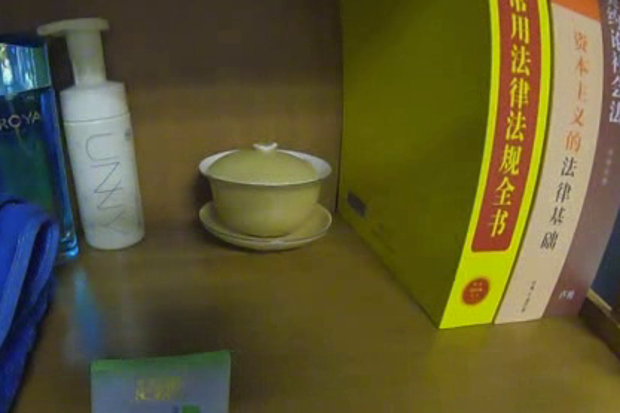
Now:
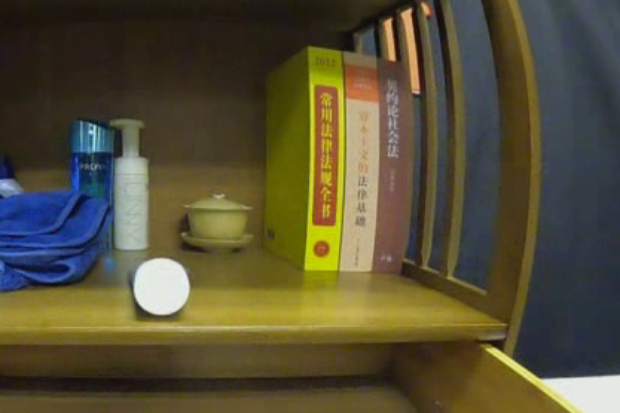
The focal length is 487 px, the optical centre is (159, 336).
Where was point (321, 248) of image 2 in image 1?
[477, 290]
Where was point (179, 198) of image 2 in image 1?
[190, 144]
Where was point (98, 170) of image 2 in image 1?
[28, 124]
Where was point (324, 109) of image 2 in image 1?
[515, 16]
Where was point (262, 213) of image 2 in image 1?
[339, 166]
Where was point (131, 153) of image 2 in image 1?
[90, 79]
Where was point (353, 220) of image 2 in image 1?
[538, 239]
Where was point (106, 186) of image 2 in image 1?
[48, 146]
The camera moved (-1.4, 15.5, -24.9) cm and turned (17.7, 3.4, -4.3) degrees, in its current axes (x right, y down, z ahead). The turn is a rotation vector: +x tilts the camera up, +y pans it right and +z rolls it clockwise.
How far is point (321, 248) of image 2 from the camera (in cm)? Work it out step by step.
Same point in image 1: (477, 290)
Lens distortion: too large to triangulate
Depth ~ 46.5 cm
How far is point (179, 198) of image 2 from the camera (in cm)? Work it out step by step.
Same point in image 1: (190, 144)
Lens distortion: too large to triangulate
Depth ~ 60.2 cm
